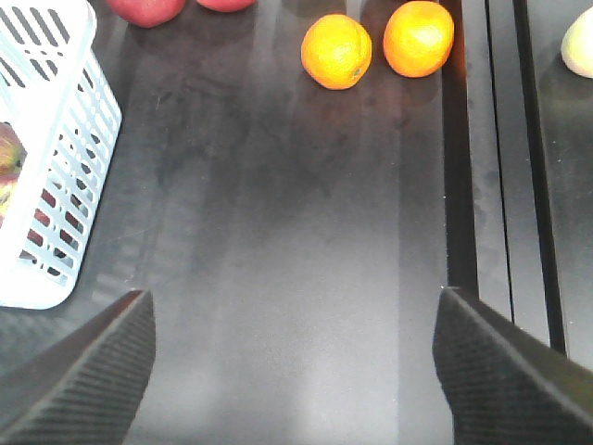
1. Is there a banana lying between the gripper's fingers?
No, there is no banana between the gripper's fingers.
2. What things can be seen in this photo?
White basket, orange fruits, red fruits, dark surface, gripper fingers
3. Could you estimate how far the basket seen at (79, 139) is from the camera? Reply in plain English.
Close to 40 cm.
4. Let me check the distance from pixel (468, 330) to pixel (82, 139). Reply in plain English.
Roughly 38 cm in a straight line.
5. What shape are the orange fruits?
Round
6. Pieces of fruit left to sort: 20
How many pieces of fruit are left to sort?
There are 20 pieces of fruit left to sort.
